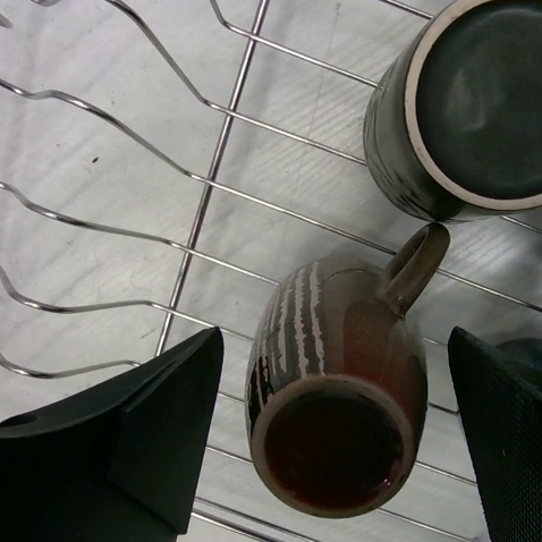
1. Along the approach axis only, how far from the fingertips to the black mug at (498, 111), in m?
0.011 m
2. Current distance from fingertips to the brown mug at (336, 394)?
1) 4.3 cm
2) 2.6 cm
1) 4.3 cm
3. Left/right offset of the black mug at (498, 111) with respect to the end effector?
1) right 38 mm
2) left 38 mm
1) right 38 mm
